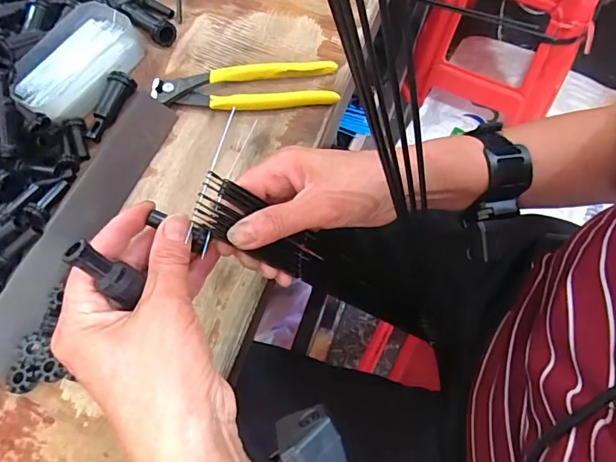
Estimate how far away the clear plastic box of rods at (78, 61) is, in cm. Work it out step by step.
Edges: (31, 111), (126, 16)
Real size ~ 12.5 cm
Apparent size = sqrt((126 - 31)**2 + (111 - 16)**2) = 134 px
Focal length ~ 450 px
Depth = focal length * real size / apparent size = 450 * 12.5 / 134 = 42.0 cm
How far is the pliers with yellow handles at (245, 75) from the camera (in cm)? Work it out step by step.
Edges: (152, 85), (335, 72)
Real size ~ 17.0 cm
Apparent size = sqrt((335 - 152)**2 + (85 - 72)**2) = 183 px
Depth = focal length * real size / apparent size = 450 * 17.0 / 183 = 41.8 cm
